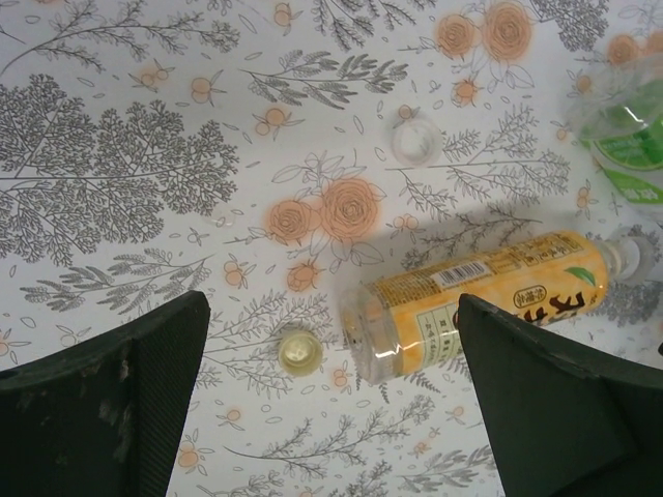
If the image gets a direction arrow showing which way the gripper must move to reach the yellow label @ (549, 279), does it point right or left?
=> Right
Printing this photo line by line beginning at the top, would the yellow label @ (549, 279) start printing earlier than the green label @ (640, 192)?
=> No
